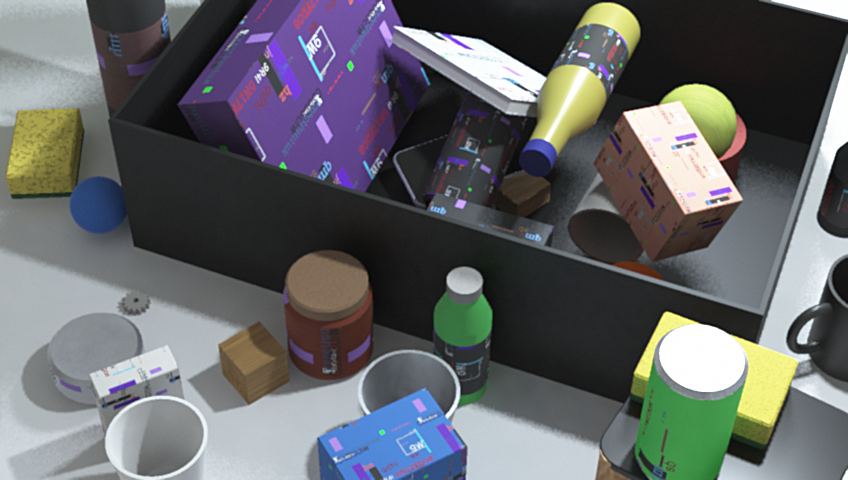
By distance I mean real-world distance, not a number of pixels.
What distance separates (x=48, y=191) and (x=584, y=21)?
0.563 m

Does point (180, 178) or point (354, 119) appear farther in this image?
point (354, 119)

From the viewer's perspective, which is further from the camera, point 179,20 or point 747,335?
point 179,20

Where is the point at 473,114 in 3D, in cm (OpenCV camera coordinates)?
(4.8, -12.2, 142.3)

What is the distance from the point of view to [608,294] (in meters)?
1.229

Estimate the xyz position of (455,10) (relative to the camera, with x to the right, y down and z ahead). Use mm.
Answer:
(34, -251, 1607)

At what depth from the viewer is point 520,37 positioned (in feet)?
5.243

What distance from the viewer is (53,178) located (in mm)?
1471

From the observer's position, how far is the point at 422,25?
1.640m

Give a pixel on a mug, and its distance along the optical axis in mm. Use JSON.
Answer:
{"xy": [826, 325], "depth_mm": 1317}

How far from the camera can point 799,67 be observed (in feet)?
4.871

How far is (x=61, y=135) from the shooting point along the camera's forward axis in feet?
4.939

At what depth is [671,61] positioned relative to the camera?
60.70 inches

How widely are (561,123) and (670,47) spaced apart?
0.265 m

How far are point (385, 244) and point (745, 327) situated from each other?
0.320 meters

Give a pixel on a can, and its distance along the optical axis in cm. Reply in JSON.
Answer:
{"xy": [475, 153], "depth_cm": 140.7}

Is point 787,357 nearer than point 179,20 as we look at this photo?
Yes

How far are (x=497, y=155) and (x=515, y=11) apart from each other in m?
0.231

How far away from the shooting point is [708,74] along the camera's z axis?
5.037ft
